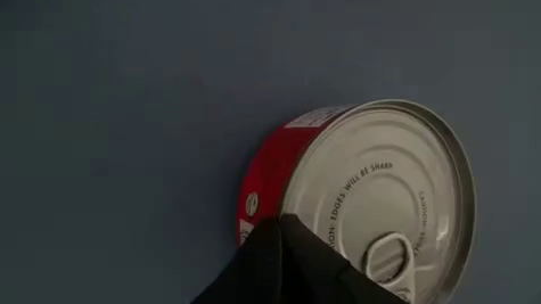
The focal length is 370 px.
Question: Not the pixel distance, the real one: how far is pixel (378,191) from pixel (164,112)?
A. 0.3 in
B. 1.4 in
C. 0.7 in
D. 3.0 in
Answer: D

Question: Which has more distance from the camera: pixel (493,35) or pixel (70,270)?
A. pixel (70,270)
B. pixel (493,35)
Answer: B

Question: Give me the range from the camera to pixel (14,245).
A. 4.4 in
B. 2.1 in
Answer: A

Question: Which is farther from the spot the photo was taken from, pixel (531,148) or pixel (378,191)?
A. pixel (531,148)
B. pixel (378,191)
Answer: A

Question: Now find how far pixel (14,245) is from pixel (359,178).
A. 1.9 in
B. 4.5 in
C. 2.9 in
Answer: B

Question: Would pixel (164,112) be more than 8.9 in from the camera in this shot?
A. Yes
B. No
Answer: B

Question: Does the gap between the lens and pixel (359,178) exceed 8 in?
A. Yes
B. No
Answer: B

